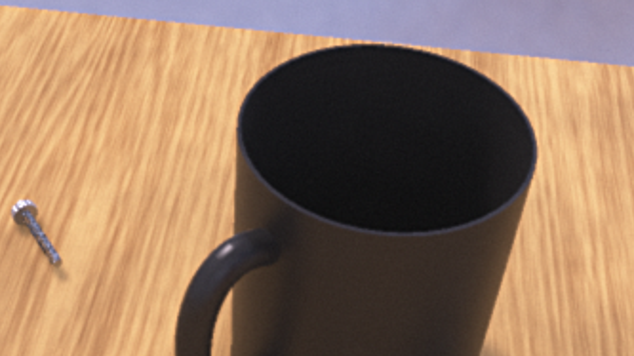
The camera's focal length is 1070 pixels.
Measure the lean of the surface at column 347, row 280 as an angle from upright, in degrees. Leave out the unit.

0

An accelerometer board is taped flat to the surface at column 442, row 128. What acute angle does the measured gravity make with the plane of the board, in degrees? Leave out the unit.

0

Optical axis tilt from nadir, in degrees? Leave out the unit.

48

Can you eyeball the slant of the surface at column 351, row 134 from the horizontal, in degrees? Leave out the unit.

90

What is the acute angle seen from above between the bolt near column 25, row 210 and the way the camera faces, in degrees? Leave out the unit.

38

